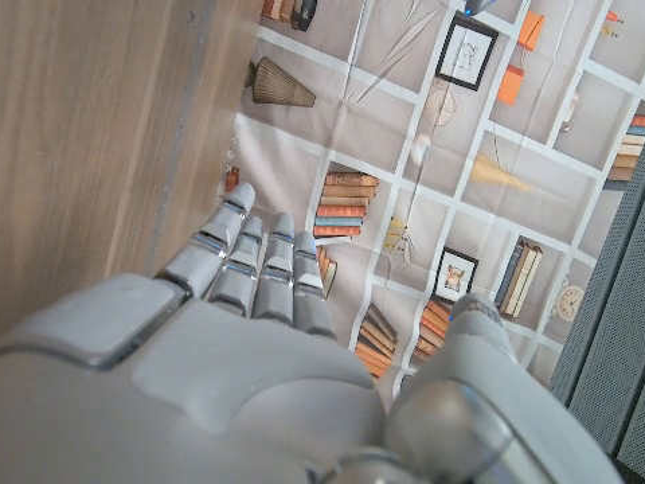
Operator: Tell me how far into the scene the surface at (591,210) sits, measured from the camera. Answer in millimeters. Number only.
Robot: 719
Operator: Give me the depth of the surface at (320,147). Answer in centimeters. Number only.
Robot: 59.4
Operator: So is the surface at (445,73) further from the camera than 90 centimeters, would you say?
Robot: No
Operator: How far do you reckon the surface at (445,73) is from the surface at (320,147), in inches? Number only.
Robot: 11.0
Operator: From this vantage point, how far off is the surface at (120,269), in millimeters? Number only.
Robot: 245
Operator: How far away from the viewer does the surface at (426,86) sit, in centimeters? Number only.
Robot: 61.5
